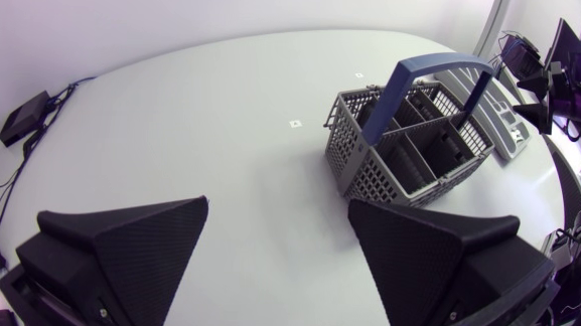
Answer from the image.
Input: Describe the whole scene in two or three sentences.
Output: A grey plastic cutlery basket with a blue-grey handle stands on a white table with a rounded edge, and a long grey plastic piece lies behind it. The two dark fingers of an open gripper reach in from the bottom of the view. Black cables and a dark box are at the left, and more dark equipment is at the right.
Input: I'm trying to figure out how much farther back the spot at pixel (x=324, y=41) is than the spot at pixel (x=220, y=229). Any idea? Roughly is fine.
Output: 31 centimetres farther.
Input: Which of these is closer to the viewer: the spot at pixel (x=157, y=82) or the spot at pixel (x=349, y=148)?
Output: Closer: the spot at pixel (x=349, y=148)
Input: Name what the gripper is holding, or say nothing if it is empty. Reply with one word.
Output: Nothing
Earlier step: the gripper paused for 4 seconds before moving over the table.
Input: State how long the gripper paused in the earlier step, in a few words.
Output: 4 seconds
Input: What's the range from the camera to the spot at pixel (x=313, y=260)? Roughly is fine.
Output: Close to 26 centimetres.
Input: Along the viewing direction, how far away is the basket at pixel (x=408, y=142)? Roughly is fine.
Output: Approximately 26 centimetres.
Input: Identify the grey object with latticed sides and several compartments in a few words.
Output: A cutlery basket
